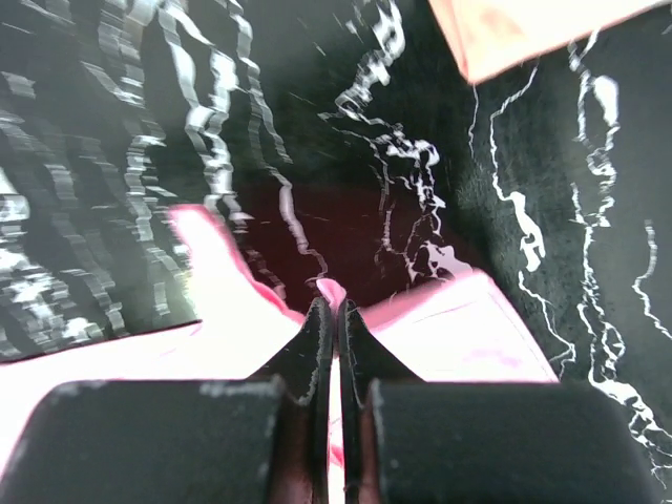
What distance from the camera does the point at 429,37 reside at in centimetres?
23.2

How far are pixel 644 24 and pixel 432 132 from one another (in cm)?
11.7

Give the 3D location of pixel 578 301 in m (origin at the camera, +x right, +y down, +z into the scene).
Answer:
(0.152, 0.029, 0.261)

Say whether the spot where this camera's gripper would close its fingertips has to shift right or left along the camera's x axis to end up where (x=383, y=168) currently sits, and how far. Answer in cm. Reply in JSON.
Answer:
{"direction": "right", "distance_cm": 2.9}

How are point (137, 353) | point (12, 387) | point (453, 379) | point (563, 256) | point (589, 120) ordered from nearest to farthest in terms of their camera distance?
1. point (589, 120)
2. point (563, 256)
3. point (453, 379)
4. point (137, 353)
5. point (12, 387)

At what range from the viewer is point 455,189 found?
25.5cm

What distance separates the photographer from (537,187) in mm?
245

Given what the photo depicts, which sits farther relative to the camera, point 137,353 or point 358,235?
point 137,353

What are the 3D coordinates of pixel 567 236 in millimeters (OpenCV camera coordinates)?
(139, -12, 250)

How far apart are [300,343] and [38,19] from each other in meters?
0.318

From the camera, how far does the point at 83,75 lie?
11.05 inches

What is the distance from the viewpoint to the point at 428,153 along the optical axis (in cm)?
25.2

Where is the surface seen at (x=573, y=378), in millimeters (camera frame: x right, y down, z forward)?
(159, 83, 277)

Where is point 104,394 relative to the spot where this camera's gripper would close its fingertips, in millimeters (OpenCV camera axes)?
(-18, -8, -115)

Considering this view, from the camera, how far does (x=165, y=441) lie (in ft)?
0.103

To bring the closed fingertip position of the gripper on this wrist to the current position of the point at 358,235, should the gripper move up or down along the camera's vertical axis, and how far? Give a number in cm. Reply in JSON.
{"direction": "up", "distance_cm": 3.3}

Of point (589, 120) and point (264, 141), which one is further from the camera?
point (264, 141)

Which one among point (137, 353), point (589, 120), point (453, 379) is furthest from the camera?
point (137, 353)

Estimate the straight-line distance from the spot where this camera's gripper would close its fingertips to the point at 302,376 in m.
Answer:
0.068

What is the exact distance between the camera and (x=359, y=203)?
270mm

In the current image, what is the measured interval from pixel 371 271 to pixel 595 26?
0.182 m

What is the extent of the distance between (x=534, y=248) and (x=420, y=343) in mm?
96

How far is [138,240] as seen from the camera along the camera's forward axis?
12.35 inches

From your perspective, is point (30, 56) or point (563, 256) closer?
point (563, 256)

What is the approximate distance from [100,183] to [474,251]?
10.77 inches

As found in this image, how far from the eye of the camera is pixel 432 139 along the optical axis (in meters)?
0.249

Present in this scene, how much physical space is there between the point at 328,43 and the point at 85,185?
0.209 meters
